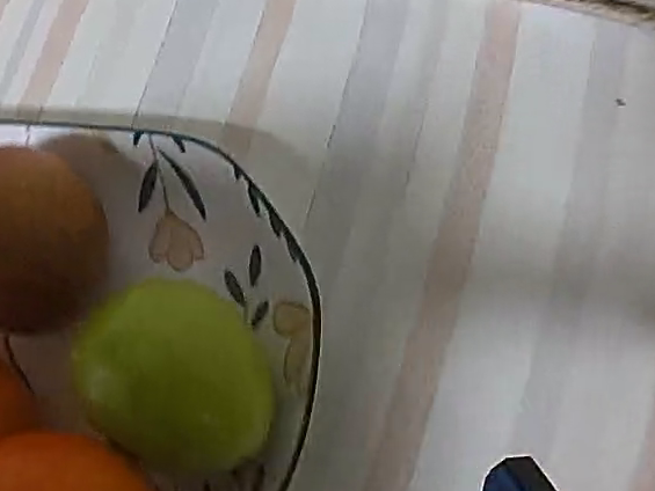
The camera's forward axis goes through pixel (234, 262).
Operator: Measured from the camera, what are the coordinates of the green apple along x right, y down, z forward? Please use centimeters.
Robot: -1.6, 2.3, 17.9
